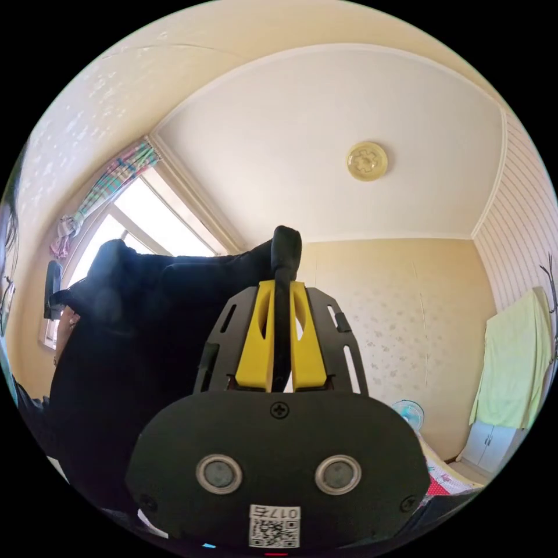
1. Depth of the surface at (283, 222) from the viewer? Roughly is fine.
About 2.0 metres.
